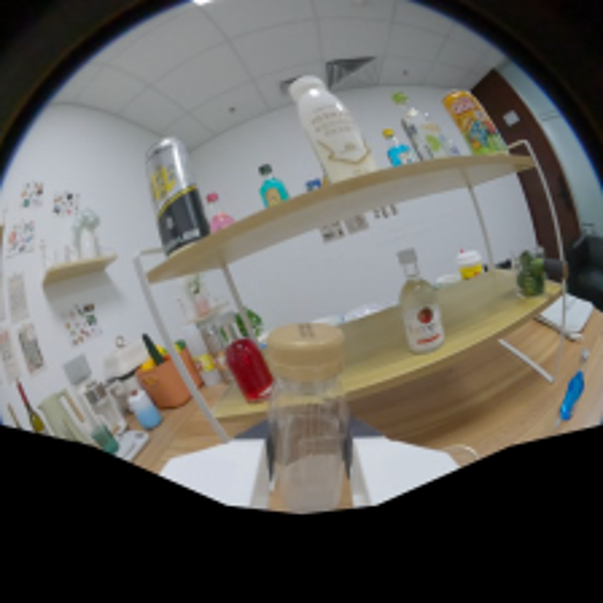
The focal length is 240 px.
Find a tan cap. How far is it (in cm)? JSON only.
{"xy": [297, 353], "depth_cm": 8.5}
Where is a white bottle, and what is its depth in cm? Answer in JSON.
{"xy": [340, 146], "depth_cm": 17.1}
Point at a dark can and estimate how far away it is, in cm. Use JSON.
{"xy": [173, 192], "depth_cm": 18.8}
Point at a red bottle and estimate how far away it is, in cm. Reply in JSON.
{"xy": [246, 362], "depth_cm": 22.4}
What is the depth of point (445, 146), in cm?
15.1
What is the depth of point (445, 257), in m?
1.861
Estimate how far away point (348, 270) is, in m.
2.004
